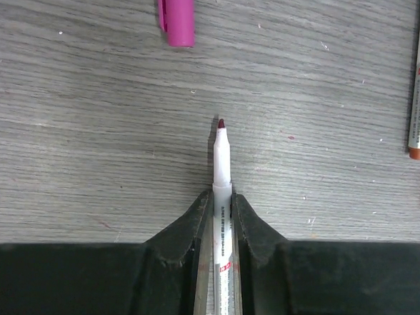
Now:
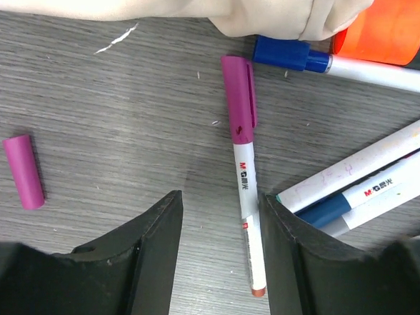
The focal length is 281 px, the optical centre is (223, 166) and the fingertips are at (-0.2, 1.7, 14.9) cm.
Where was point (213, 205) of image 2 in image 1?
[379, 52]
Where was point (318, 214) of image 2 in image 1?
out of view
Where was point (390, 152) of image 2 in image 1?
out of view
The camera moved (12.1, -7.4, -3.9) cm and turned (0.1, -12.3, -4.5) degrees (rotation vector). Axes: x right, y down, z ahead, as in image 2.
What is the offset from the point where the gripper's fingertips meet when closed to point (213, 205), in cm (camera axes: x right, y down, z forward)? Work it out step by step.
In image 1: (379, 52)
Lens distortion: small
Corrected for the turn = (379, 52) rotated by (-0.1, 12.3, 4.5) degrees = (481, 51)
Disparity in x = 481 − 213 = 268 px
Pixels from centre = 481 − 223 = 258 px
Depth = (focal length × move right − pixels from centre × move ahead) ÷ disparity = (281 × 12.1 − 258 × (-3.9)) ÷ 268 = (3400.1 − (-1006.2)) ÷ 268 = 4406.3 ÷ 268 = 16.4 cm
Right of the camera = (x − centre x) × depth ÷ focal length = (213 − 223) × 16.4 ÷ 281 = -0.6 cm
Down from the camera = (y − centre y) × depth ÷ focal length = (205 − 166) × 16.4 ÷ 281 = 2.3 cm
From the fingertips = (right, down, depth) − fingertips = (-0.6, 2.3, 16.4) − (-0.2, 1.7, 14.9) = (-0.4, 0.6, 1.5) cm
Between the fingers? maybe
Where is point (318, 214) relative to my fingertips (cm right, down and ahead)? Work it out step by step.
In image 1: out of view, so can't triangulate
Estimated depth ≈ 15.2 cm
Right of the camera = (x − centre x) × depth ÷ focal length = (318 − 223) × 15.2 ÷ 281 = 5.1 cm
Down from the camera = (y − centre y) × depth ÷ focal length = (214 − 166) × 15.2 ÷ 281 = 2.6 cm
From the fingertips = (right, down, depth) − fingertips = (5.1, 2.6, 15.2) − (-0.2, 1.7, 14.9) = (5.3, 0.9, 0.3) cm
Between the fingers? no
